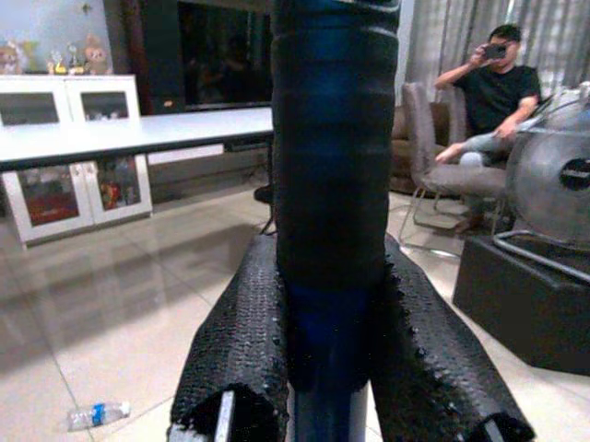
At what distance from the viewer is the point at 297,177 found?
0.063 m

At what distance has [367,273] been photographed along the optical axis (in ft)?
0.228

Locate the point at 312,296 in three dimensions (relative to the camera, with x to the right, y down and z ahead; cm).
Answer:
(0.3, 1.5, 6.9)

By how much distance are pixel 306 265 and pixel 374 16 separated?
0.141 feet

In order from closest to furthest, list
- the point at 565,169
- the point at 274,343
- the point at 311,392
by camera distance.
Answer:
the point at 274,343, the point at 311,392, the point at 565,169

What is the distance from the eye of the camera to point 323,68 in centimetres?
6.0

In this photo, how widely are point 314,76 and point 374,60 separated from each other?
10 millimetres

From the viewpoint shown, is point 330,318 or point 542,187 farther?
point 542,187

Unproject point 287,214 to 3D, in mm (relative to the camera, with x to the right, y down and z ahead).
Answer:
(-2, -1, 68)

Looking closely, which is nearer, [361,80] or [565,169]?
[361,80]

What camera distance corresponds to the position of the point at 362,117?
0.203ft

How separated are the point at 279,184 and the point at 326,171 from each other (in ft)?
0.035

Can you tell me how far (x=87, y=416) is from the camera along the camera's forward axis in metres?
0.964

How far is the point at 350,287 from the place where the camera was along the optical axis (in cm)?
6.9

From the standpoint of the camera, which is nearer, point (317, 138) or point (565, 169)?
point (317, 138)

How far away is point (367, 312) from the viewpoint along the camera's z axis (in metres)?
0.073

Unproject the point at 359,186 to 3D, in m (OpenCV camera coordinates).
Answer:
(0.011, -0.005, 0.064)

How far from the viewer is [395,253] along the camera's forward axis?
83mm

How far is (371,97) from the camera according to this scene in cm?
6.2

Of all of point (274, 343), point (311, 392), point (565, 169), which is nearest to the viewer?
point (274, 343)

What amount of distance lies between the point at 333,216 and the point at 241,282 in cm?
2.1

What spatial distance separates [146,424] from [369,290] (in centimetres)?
110.1

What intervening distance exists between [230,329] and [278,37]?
0.051m
